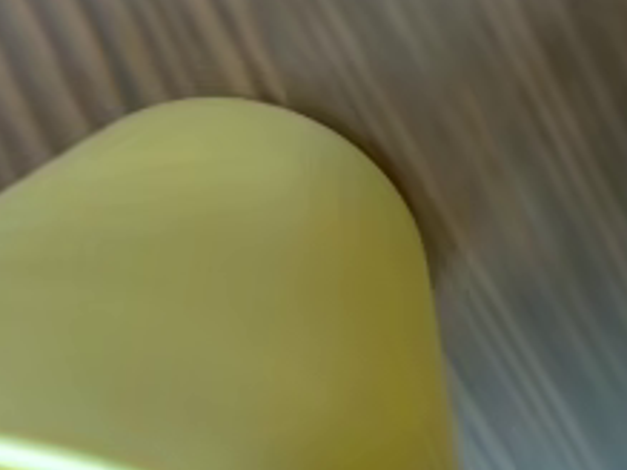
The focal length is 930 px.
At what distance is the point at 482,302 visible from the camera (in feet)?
0.471

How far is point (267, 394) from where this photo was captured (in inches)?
2.83

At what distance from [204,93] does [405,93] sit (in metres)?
0.031

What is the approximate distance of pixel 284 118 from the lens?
0.136 metres

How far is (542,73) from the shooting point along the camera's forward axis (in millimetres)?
126

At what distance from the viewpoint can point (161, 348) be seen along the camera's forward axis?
0.072 m

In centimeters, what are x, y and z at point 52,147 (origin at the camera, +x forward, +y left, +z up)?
(15.8, 4.1, 1.4)

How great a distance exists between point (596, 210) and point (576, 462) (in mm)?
45

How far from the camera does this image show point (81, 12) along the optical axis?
14.6 centimetres

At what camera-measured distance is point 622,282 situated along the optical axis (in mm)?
134

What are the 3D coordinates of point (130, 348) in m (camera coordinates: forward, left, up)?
(0.071, 0.013, -0.008)

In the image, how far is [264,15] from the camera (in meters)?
0.137

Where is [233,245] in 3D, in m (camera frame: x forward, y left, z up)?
(0.091, 0.007, -0.001)

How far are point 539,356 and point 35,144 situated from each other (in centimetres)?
8.8

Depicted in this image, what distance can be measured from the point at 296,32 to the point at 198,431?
8.3 centimetres

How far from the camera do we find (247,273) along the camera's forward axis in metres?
0.086

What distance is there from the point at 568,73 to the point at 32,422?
0.088 m

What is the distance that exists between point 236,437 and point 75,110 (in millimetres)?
99
